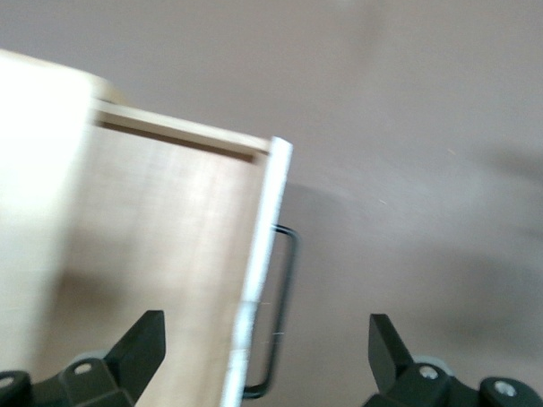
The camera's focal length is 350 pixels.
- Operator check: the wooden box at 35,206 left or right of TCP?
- Left
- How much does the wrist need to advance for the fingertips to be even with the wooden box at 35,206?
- 8 centimetres
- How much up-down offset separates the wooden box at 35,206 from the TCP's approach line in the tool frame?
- Up 5 centimetres
